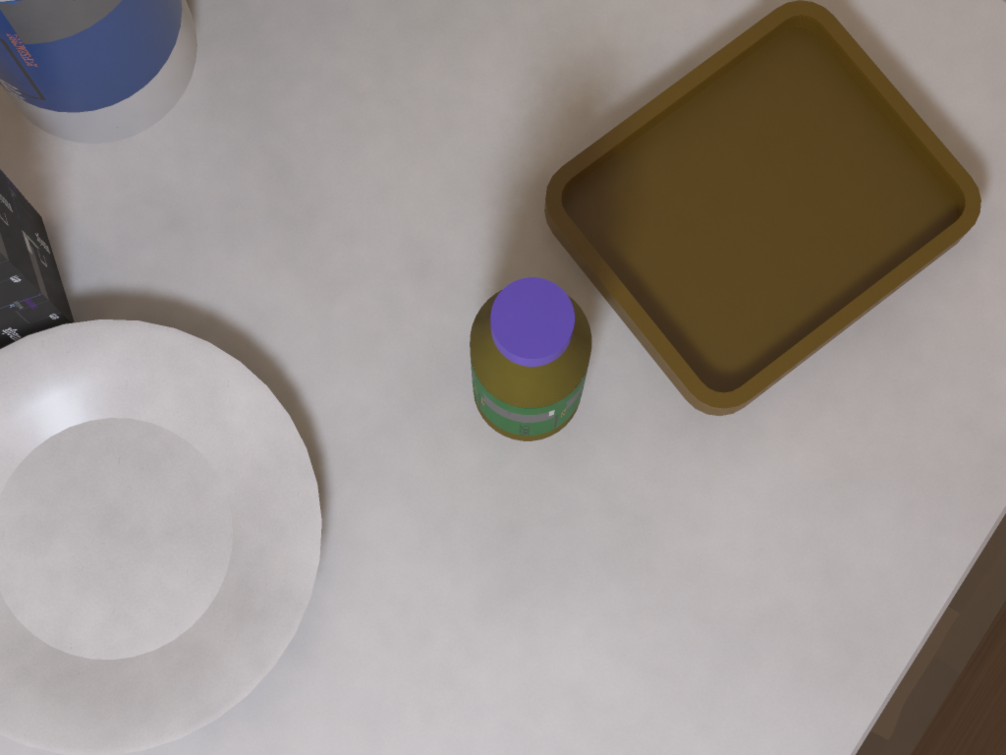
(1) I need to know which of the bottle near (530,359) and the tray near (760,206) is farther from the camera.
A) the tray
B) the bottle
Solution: A) the tray
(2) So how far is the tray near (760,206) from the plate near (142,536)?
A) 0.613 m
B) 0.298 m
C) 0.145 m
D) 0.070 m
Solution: B) 0.298 m
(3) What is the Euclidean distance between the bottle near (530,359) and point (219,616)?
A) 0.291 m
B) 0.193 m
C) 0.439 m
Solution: B) 0.193 m
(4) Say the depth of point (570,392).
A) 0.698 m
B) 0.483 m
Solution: A) 0.698 m
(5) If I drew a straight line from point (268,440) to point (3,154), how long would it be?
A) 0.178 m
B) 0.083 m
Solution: A) 0.178 m
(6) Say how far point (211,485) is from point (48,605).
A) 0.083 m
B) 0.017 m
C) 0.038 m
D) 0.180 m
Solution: A) 0.083 m
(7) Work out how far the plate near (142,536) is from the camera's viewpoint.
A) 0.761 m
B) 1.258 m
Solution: A) 0.761 m
